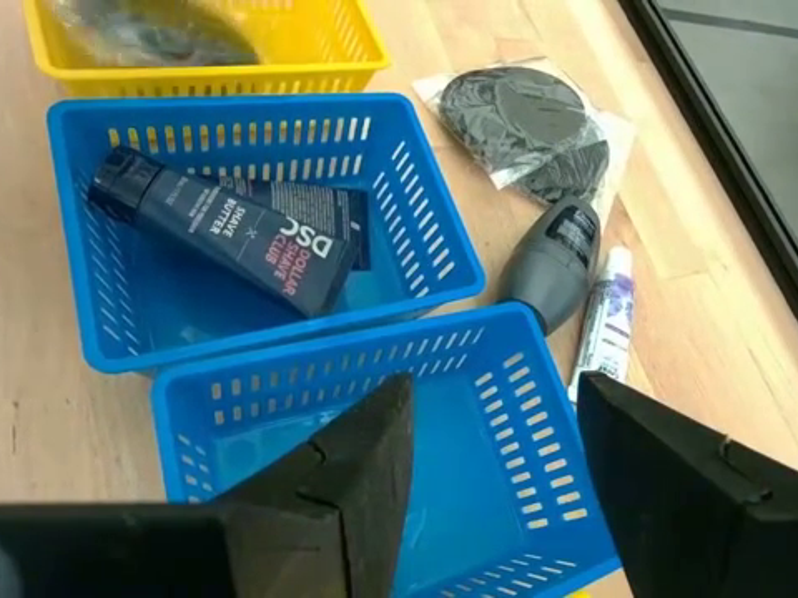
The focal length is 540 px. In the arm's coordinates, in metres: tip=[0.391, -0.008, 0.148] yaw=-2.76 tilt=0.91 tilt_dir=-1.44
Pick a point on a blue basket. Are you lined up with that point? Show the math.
Blue basket: at (168, 313)
Going straight down, the gripper lands at: (362, 506)
Gap right in the image ≈ -0.094 m
Gap up in the image ≈ 0.074 m
Image right, in the arm's axes = (cos(yaw), sin(yaw)) = (cos(-2.76), sin(-2.76)) = (-0.928, -0.372)
Image up, in the arm's axes = (-sin(yaw), cos(yaw)) = (0.372, -0.928)
Move = gap right * image right + gap up * image up = -0.094 * (-0.928, -0.372) + 0.074 * (0.372, -0.928) = (0.115, -0.034) m
New position = tip + move = (0.391, -0.008) + (0.115, -0.034) = (0.506, -0.042) m
Distance to move = sqrt(0.115^2 + (-0.034)^2) = 0.120 m
Lined up (within 0.02 m)? 0.120 >= 0.02, so no
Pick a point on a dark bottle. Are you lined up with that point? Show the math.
Dark bottle: at (276, 251)
Going straight down, the gripper lands at: (362, 506)
Gap right in the image ≈ -0.052 m
Gap up in the image ≈ 0.091 m
Image right, in the arm's axes = (cos(yaw), sin(yaw)) = (cos(-2.76), sin(-2.76)) = (-0.928, -0.372)
Image up, in the arm's axes = (-sin(yaw), cos(yaw)) = (0.372, -0.928)
Move = gap right * image right + gap up * image up = -0.052 * (-0.928, -0.372) + 0.091 * (0.372, -0.928) = (0.082, -0.065) m
New position = tip + move = (0.391, -0.008) + (0.082, -0.065) = (0.473, -0.073) m
Distance to move = sqrt(0.082^2 + (-0.065)^2) = 0.105 m
Lined up (within 0.02 m)? 0.105 >= 0.02, so no
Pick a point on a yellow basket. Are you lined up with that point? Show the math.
Yellow basket: at (313, 35)
Going straight down, the gripper lands at: (362, 506)
Gap right in the image ≈ -0.056 m
Gap up in the image ≈ 0.262 m
Image right, in the arm's axes = (cos(yaw), sin(yaw)) = (cos(-2.76), sin(-2.76)) = (-0.928, -0.372)
Image up, in the arm's axes = (-sin(yaw), cos(yaw)) = (0.372, -0.928)
Move = gap right * image right + gap up * image up = -0.056 * (-0.928, -0.372) + 0.262 * (0.372, -0.928) = (0.149, -0.222) m
New position = tip + move = (0.391, -0.008) + (0.149, -0.222) = (0.540, -0.230) m
Distance to move = sqrt(0.149^2 + (-0.222)^2) = 0.267 m
Lined up (within 0.02 m)? 0.267 >= 0.02, so no
